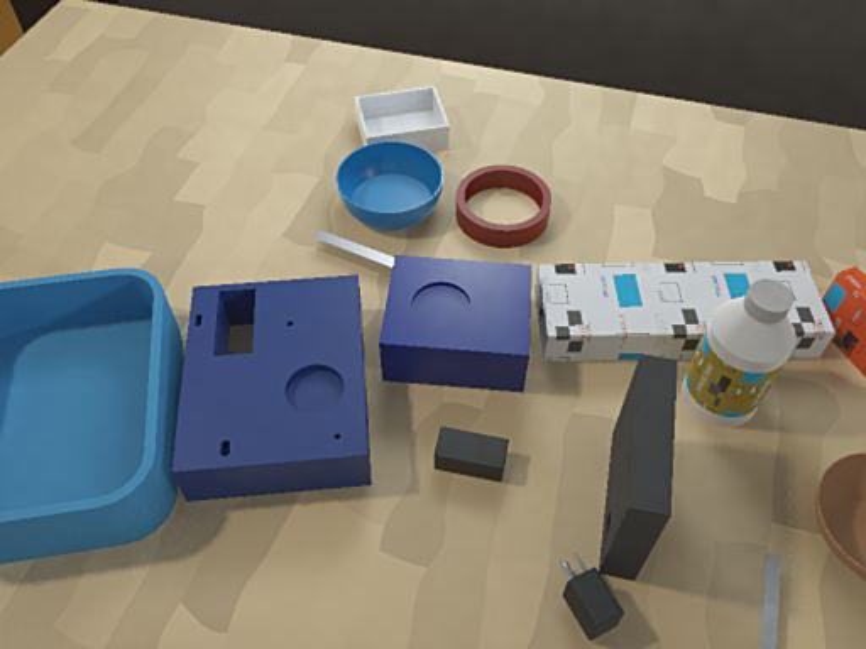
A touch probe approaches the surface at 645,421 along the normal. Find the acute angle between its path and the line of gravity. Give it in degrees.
1
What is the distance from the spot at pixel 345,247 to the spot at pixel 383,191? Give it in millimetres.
93
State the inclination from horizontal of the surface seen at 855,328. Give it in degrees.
90
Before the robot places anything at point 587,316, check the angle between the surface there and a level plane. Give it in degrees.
0
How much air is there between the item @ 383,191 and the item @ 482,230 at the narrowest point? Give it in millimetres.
14
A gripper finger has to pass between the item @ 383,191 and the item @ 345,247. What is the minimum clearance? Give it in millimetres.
26
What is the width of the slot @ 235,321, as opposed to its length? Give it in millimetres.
30
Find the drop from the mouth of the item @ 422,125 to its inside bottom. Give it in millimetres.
29
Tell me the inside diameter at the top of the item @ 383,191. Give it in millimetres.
100
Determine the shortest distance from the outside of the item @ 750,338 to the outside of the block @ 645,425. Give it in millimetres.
49
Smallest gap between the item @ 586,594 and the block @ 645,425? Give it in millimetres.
10
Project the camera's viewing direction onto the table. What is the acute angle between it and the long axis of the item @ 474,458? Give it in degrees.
78
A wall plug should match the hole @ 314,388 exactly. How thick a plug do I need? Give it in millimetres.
44
